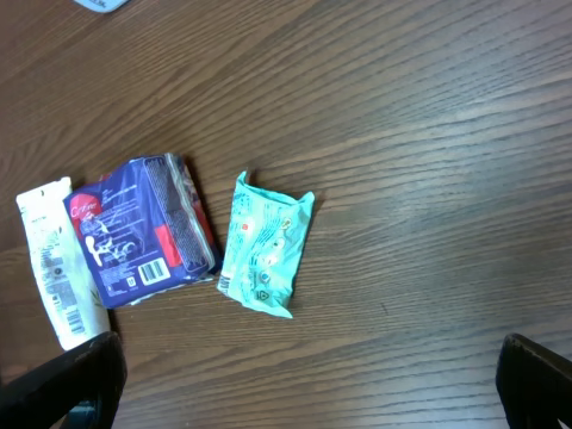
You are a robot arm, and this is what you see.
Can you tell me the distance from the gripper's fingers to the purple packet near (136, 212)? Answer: 29.2 centimeters
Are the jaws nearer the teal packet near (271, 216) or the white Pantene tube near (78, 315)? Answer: the teal packet
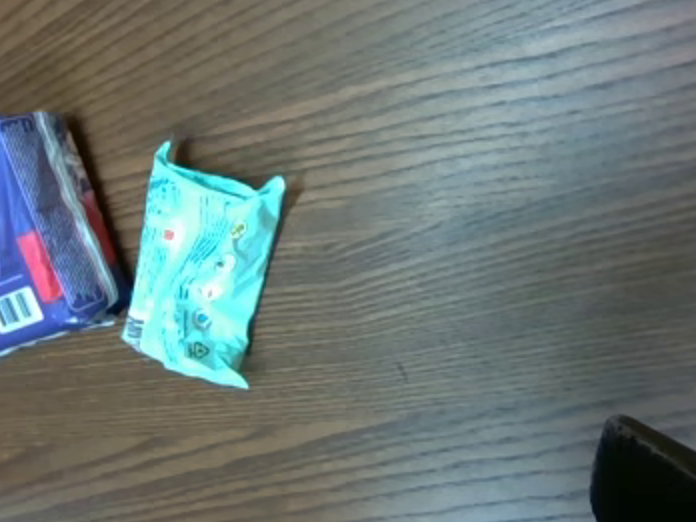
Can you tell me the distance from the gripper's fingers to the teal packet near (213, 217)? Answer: 23.4 centimeters
